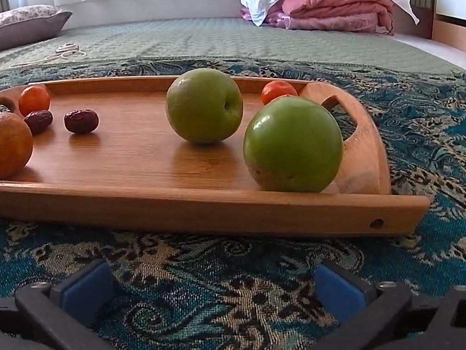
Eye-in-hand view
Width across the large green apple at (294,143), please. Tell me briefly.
Around 5.6 cm, I'd say.

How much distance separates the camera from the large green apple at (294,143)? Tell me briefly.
Depth: 17.5 cm.

